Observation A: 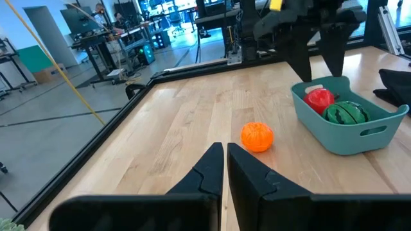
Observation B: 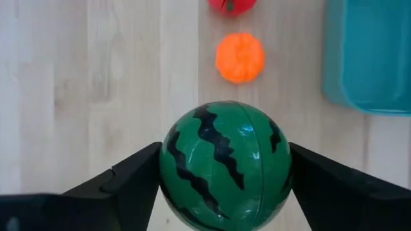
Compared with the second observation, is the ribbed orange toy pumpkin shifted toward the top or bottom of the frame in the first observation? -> Bottom
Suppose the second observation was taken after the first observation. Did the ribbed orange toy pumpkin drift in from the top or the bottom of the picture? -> The bottom
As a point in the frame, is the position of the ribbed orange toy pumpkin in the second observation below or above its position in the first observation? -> Above
